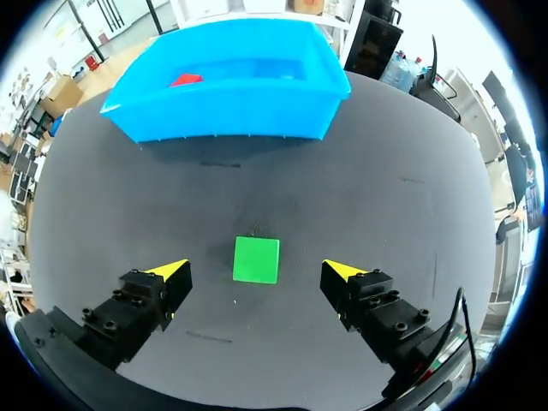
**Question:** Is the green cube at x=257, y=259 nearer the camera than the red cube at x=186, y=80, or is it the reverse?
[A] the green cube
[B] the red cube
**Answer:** A

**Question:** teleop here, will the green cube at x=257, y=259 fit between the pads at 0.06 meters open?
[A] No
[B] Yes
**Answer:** B

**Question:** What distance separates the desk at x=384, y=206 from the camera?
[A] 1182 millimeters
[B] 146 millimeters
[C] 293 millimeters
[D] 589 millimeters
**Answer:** B

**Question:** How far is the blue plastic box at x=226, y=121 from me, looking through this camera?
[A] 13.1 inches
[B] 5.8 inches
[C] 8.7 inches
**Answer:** B

